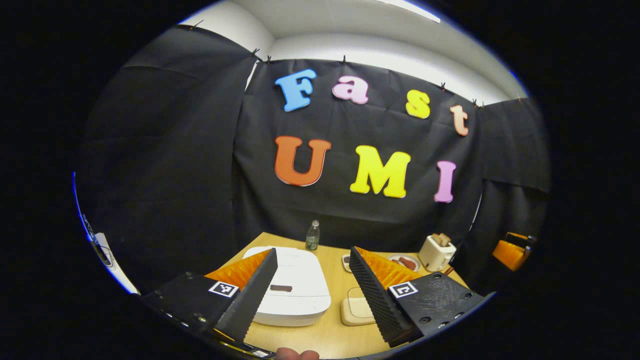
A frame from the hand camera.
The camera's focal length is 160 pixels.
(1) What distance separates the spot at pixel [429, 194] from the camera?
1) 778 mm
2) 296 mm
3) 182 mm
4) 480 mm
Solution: 1)
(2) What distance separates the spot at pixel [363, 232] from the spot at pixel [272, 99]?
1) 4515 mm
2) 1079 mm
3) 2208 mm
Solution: 2)
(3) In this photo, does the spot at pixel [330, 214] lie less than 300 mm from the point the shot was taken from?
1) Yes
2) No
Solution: 2)
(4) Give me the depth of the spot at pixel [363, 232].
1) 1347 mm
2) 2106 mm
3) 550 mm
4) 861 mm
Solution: 4)
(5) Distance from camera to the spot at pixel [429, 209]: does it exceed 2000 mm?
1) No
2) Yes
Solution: 1)
